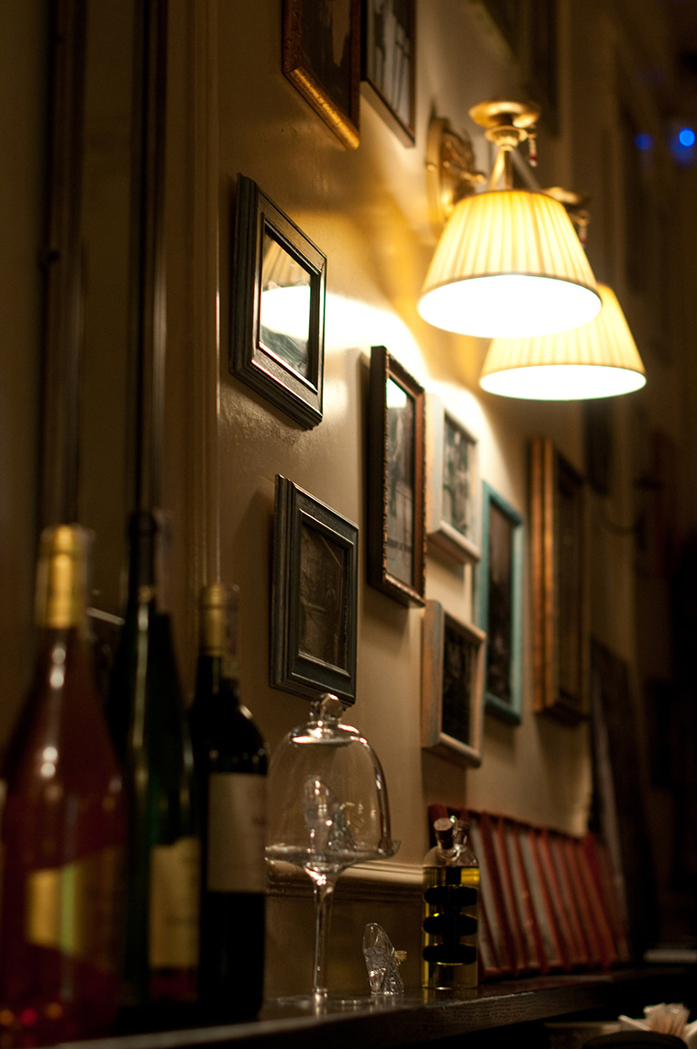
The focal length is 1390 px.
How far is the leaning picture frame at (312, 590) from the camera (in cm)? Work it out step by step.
Edge pixels: (311, 495), (308, 699)
Physical size ≈ 32.6 cm
Size in the image = √((311 − 308)² + (699 − 495)²) = 204 px
Distance from the camera = focal length × physical size / size in the image = 1390 × 32.6 / 204 = 222.1 cm
